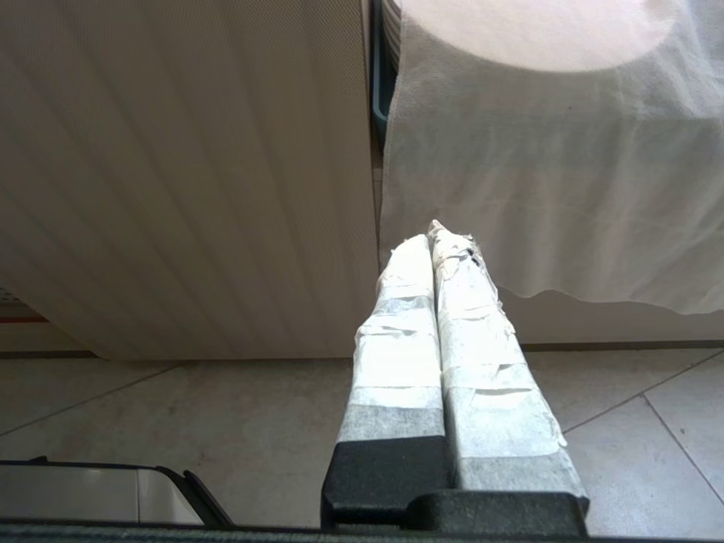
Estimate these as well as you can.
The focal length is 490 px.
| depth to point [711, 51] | 35.6 cm |
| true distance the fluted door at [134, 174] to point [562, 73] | 31.9 cm |
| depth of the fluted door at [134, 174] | 37.7 cm |
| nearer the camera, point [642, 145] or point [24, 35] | point [24, 35] |
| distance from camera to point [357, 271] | 49.1 cm |
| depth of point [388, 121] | 35.2 cm |
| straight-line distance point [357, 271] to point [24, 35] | 30.9 cm |
